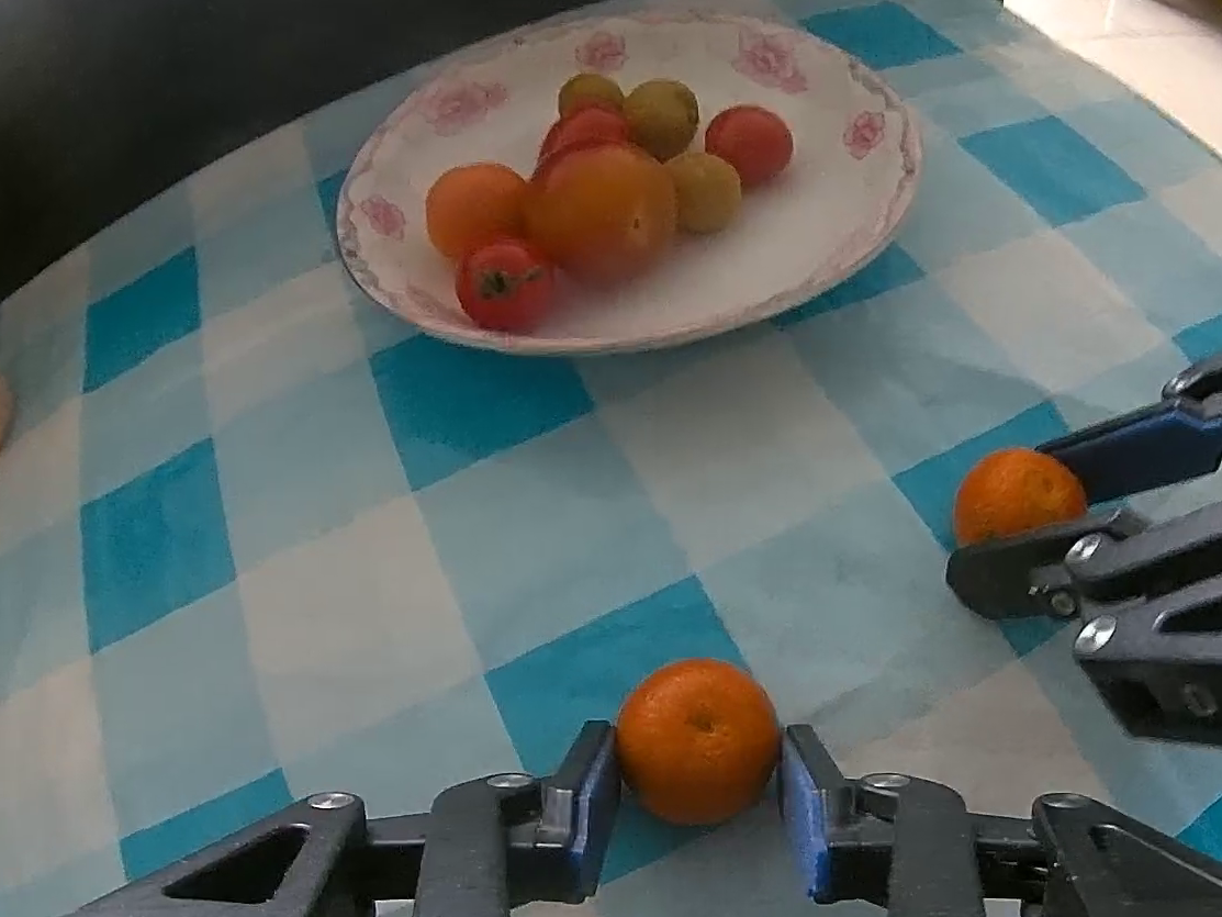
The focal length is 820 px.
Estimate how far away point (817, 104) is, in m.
0.258
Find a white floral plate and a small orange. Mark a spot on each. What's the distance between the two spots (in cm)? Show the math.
White floral plate: pixel (849, 182), depth: about 24.2 cm
Small orange: pixel (696, 733), depth: about 14.4 cm
Difference across the image: about 15.8 cm
Depth difference = 24.2 - 14.4 = 9.8 cm
Straight-line distance = sqrt(difference across the image^2 + depth difference^2) = sqrt(15.8^2 + 9.8^2) = 18.6 cm
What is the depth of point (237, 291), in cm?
25.5
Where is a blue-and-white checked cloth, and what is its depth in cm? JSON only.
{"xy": [276, 544], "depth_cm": 20.6}
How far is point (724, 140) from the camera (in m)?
0.239
